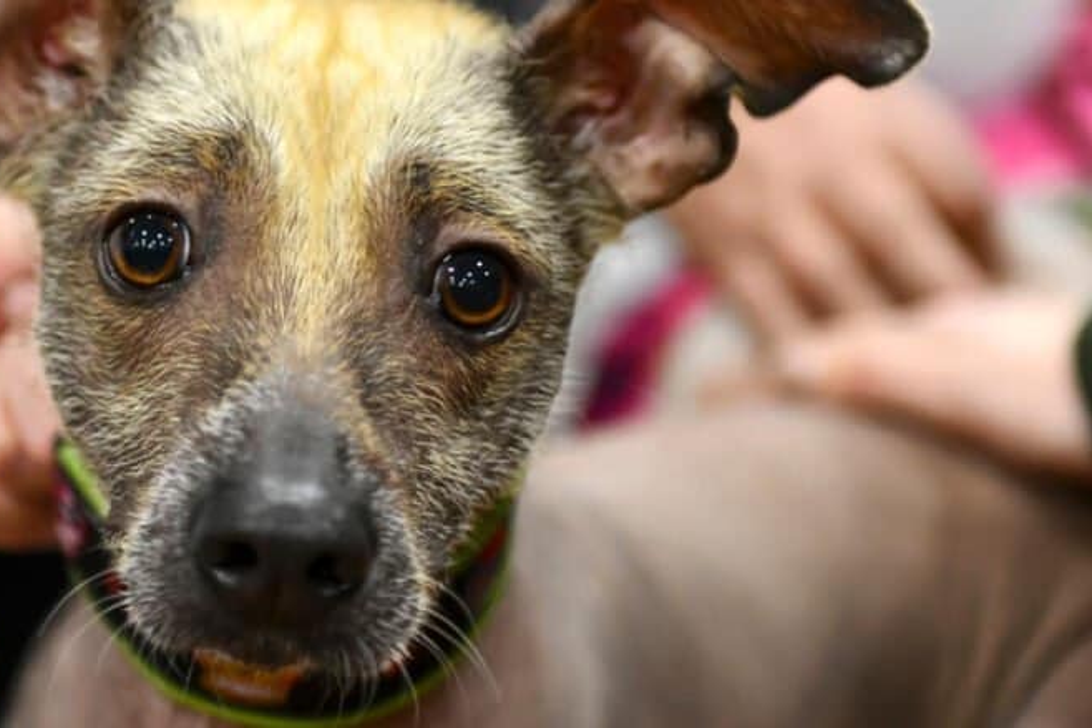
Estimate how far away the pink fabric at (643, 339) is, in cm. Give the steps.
Opposite edges: (686, 269), (595, 427)
Physical span ~ 5.8 cm
Span in pixels = sqrt((686 - 595)**2 + (427 - 269)**2) = 182 px
Focal length ~ 2150 px
Distance = focal length * physical span / span in pixels = 2150 * 5.8 / 182 = 68.5 cm
